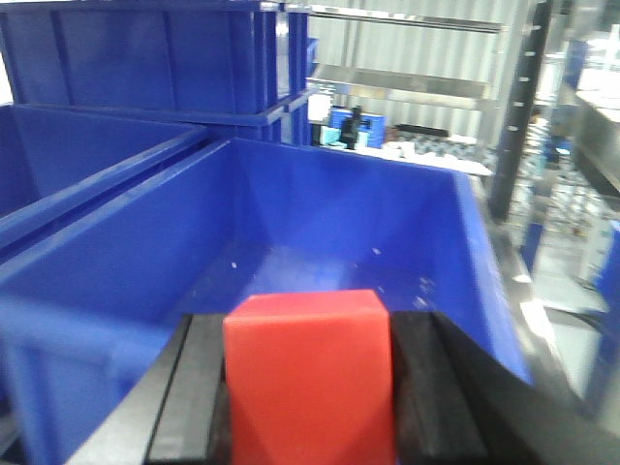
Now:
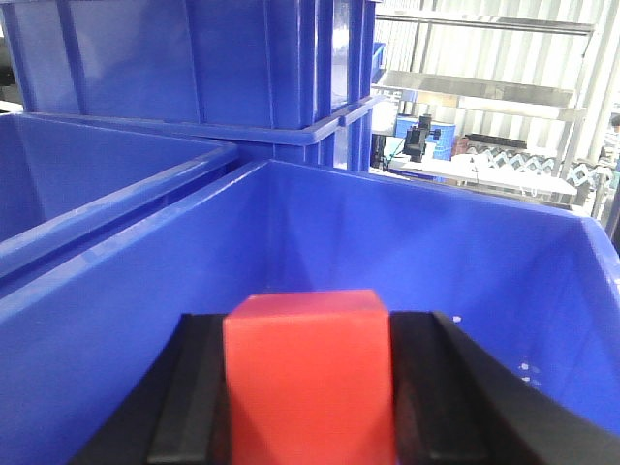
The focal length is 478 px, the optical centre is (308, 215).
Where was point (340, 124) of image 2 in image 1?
[285, 111]
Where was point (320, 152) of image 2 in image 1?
[271, 132]
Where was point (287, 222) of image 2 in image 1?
[248, 186]
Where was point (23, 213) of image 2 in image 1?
[20, 188]
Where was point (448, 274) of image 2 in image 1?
[369, 219]
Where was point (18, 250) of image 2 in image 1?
[77, 193]
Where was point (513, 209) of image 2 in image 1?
[411, 168]
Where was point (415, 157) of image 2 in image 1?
[349, 145]
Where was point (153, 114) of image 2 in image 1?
[134, 103]
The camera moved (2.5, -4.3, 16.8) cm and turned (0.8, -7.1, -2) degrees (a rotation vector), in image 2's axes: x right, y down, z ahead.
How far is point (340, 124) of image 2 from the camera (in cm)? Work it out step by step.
Match in image 1: (285, 111)
Lens distortion: small
Without the rotation = (285, 111) rotated by (-0.8, 7.1, 2) degrees = (348, 118)
Shift in x = 348 - 340 = 8 px, too small to triangulate
Depth by eye ≈ 62.7 cm
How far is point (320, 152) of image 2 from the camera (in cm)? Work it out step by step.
Match in image 1: (271, 132)
Lens distortion: small
Without the rotation = (271, 132) rotated by (-0.8, 7.1, 2) degrees = (333, 139)
Shift in x = 333 - 320 = 13 px
Pixels from centre = 333 - 308 = 25 px
Depth = (focal length × move right - pixels from centre × move ahead) / shift = (478 × 2.5 - 25 × 16.8) / 13 = (1195 - 420) / 13 = 775 / 13 = 59.6 cm
